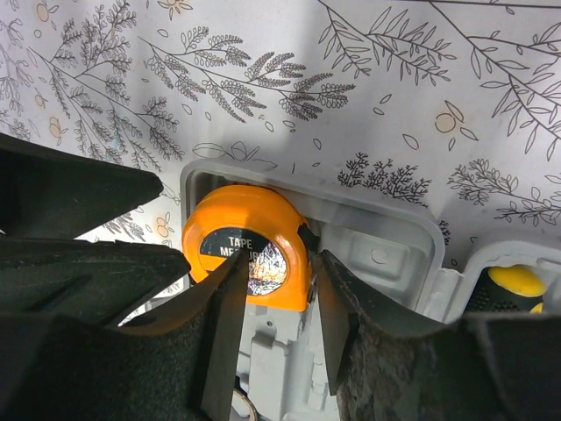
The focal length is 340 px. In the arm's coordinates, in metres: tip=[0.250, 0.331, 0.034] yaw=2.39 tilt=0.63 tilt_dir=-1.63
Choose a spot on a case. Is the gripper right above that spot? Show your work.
Case: pixel (387, 239)
Spot straight below the gripper: (282, 257)
Gap right in the image ≈ 0.042 m
Gap up in the image ≈ 0.014 m
Image right, in the arm's axes = (cos(yaw), sin(yaw)) = (cos(2.39), sin(2.39)) = (-0.731, 0.683)
Image up, in the arm's axes = (-sin(yaw), cos(yaw)) = (-0.683, -0.731)
Move = gap right · image right + gap up · image up = 0.042 · (-0.731, 0.683) + 0.014 · (-0.683, -0.731) = (-0.040, 0.018) m
Goal = tip + move = (0.250, 0.331) + (-0.040, 0.018) = (0.210, 0.349) m
Length of the move = √((-0.040)² + 0.018²) = 0.044 m
Lined up (within 0.02 m)? 0.044 ≥ 0.02, so no
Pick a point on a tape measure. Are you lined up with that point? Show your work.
Tape measure: pixel (252, 218)
Spot straight below the gripper: (282, 257)
Gap right in the image ≈ -0.010 m
Gap up in the image ≈ 0.019 m
Image right, in the arm's axes = (cos(yaw), sin(yaw)) = (cos(2.39), sin(2.39)) = (-0.731, 0.683)
Image up, in the arm's axes = (-sin(yaw), cos(yaw)) = (-0.683, -0.731)
Move = gap right · image right + gap up · image up = -0.010 · (-0.731, 0.683) + 0.019 · (-0.683, -0.731) = (-0.006, -0.021) m
Goal = tip + move = (0.250, 0.331) + (-0.006, -0.021) = (0.244, 0.310) m
Length of the move = √((-0.006)² + (-0.021)²) = 0.022 m
Lined up (within 0.02 m)? 0.022 ≥ 0.02, so no
